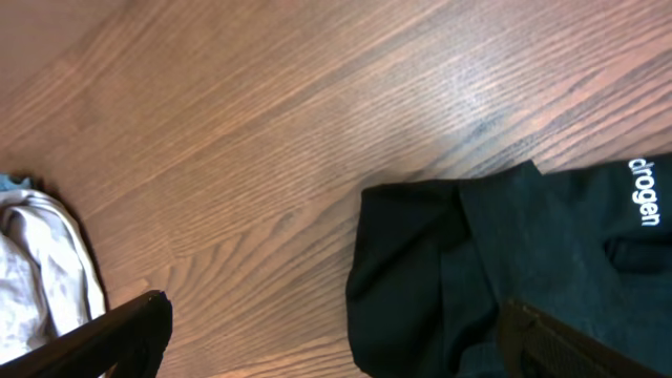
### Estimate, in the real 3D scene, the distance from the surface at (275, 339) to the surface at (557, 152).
11.5 inches.

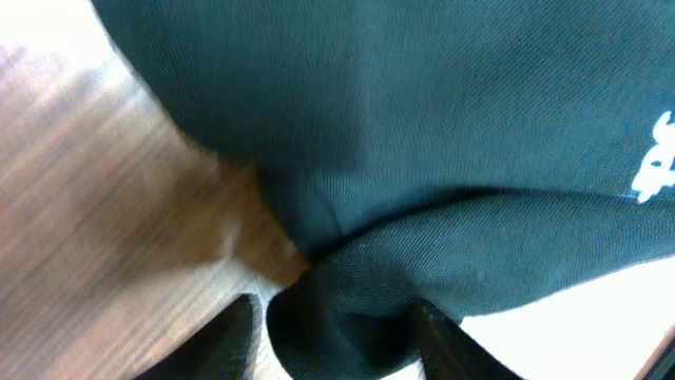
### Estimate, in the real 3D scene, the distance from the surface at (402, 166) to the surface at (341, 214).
0.9 inches.

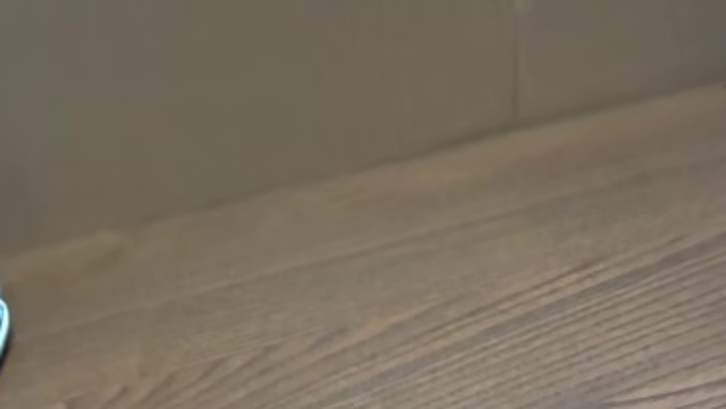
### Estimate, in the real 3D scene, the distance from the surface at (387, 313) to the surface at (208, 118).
10.7 inches.

